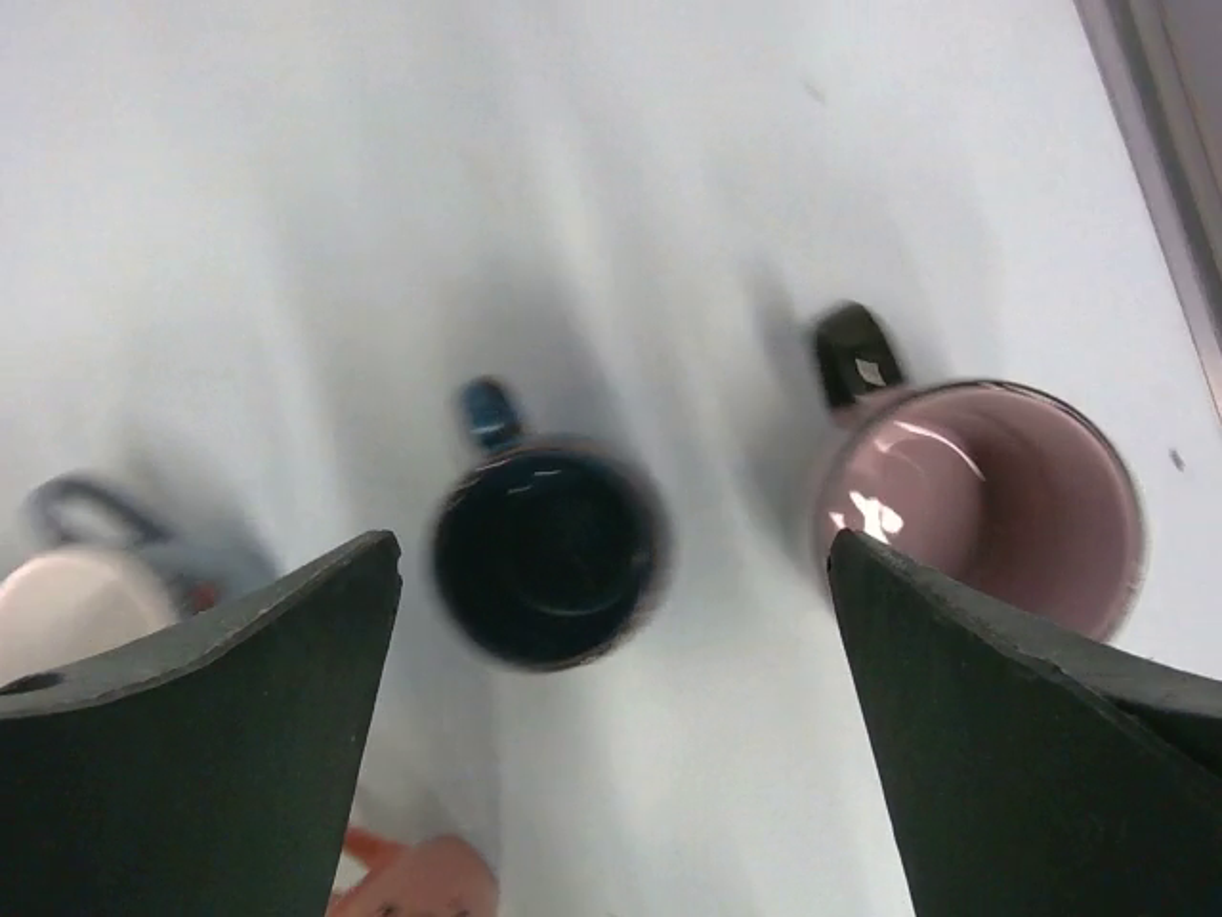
Operator: Is the handle near (493, 425) less wide than 0.03 meters? Write 1 for yes and 0 for no.
Robot: 1
Operator: Using the wrist camera's axes, express the position of the mug near (548, 543) relative to the handle near (493, 425) as left/right, up/down and forward/back distances.
Robot: right: 0.016 meters, down: 0.045 meters and forward: 0.034 meters
